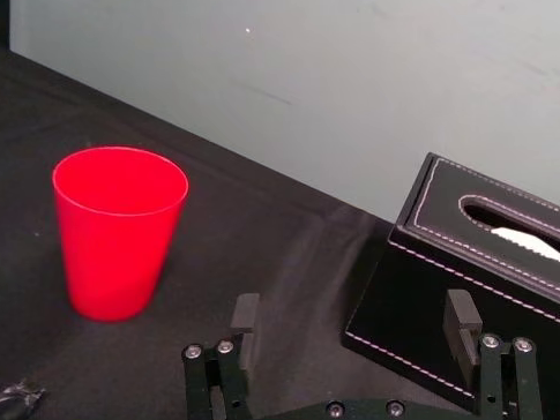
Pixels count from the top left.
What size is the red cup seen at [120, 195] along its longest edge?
3.7 inches
